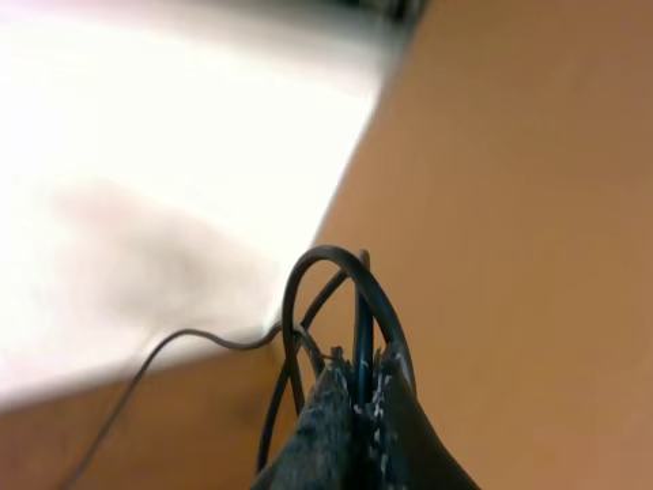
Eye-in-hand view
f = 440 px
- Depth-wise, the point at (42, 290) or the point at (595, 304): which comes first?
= point at (595, 304)
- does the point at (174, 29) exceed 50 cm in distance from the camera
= no
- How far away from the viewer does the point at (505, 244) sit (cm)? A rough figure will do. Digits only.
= 30
